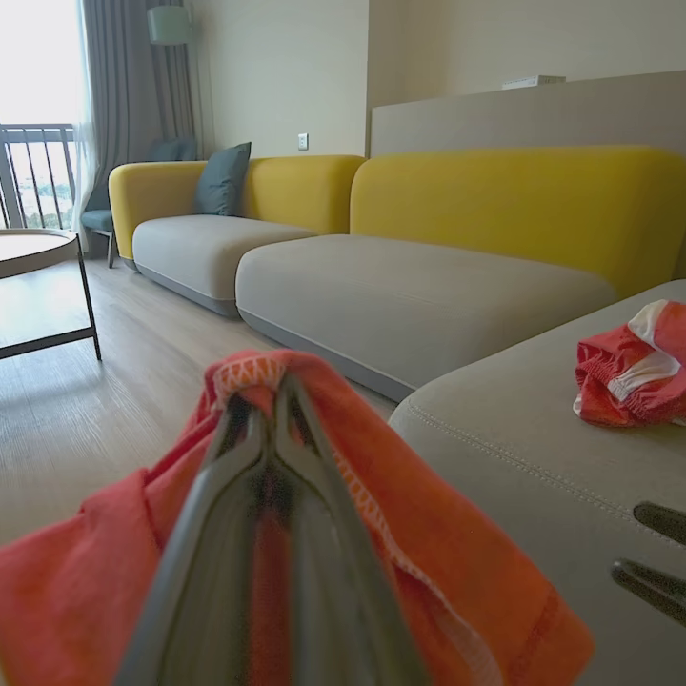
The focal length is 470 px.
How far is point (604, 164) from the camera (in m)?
1.138
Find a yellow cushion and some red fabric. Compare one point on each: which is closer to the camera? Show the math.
Yellow cushion: at (582, 208), depth ≈ 118.8 cm
Red fabric: at (662, 401), depth ≈ 45.3 cm
Comparison: 45.3 < 118.8
Closer: red fabric
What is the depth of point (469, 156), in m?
1.480
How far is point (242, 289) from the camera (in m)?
1.748
